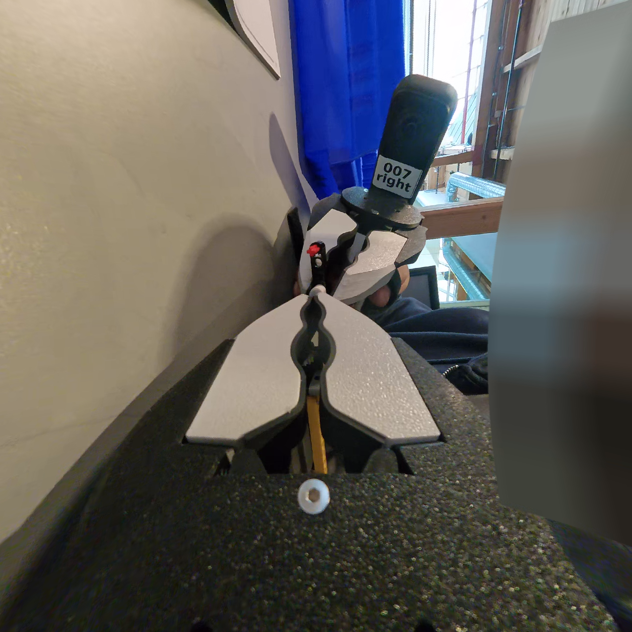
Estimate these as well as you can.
Of pixel (471, 196) and the blue curtain at (345, 102), the camera is closer to the blue curtain at (345, 102).
From the viewpoint of this photo, pixel (382, 96) is 24.9 centimeters away.
The depth of pixel (442, 417) is 6.8 centimeters.
Seen from the camera, pixel (362, 392) lies at a depth of 7.5 centimeters.
